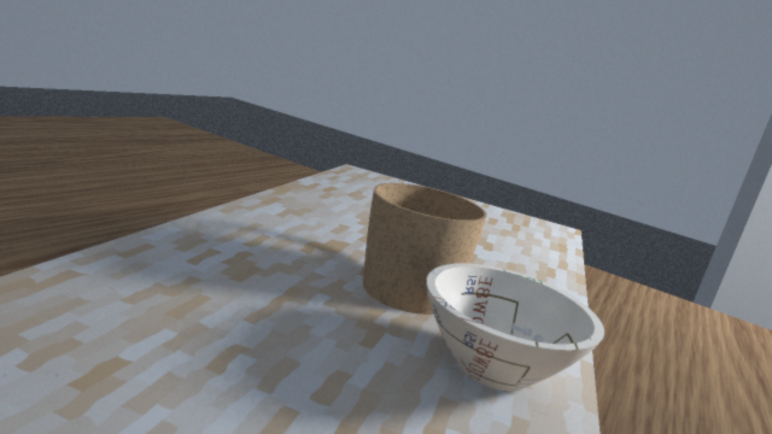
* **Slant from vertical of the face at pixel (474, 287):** 29 degrees
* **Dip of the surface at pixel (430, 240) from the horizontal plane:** 86 degrees
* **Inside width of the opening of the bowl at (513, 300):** 8.8 centimeters
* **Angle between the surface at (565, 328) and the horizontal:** 60 degrees
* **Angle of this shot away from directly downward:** 73 degrees
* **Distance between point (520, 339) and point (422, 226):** 10.2 centimeters
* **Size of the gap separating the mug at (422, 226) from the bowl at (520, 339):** 0.8 centimeters
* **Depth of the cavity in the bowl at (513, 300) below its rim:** 4.1 centimeters
